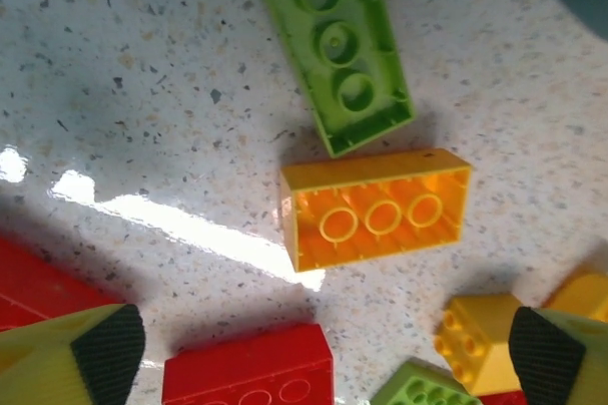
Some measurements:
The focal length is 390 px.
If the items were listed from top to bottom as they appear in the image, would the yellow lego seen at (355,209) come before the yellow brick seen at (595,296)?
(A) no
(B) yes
B
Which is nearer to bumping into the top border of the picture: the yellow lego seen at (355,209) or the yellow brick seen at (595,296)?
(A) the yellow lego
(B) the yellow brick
A
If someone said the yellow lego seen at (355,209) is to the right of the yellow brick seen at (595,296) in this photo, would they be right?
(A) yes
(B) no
B
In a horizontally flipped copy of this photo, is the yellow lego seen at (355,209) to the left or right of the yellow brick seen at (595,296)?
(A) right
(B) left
A
